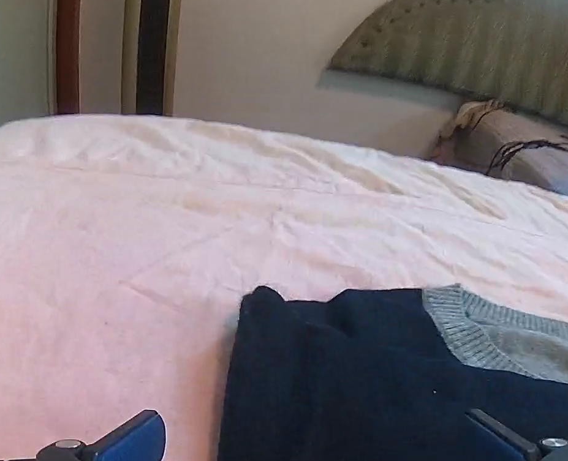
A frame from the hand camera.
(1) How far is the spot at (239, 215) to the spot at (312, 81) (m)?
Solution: Somewhere around 0.972m.
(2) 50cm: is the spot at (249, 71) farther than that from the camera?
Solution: Yes
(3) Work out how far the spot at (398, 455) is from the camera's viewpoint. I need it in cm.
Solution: Looks like 16.5cm.
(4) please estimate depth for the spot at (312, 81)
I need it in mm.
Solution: The spot at (312, 81) sits about 1229mm away.
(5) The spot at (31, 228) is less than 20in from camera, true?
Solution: Yes
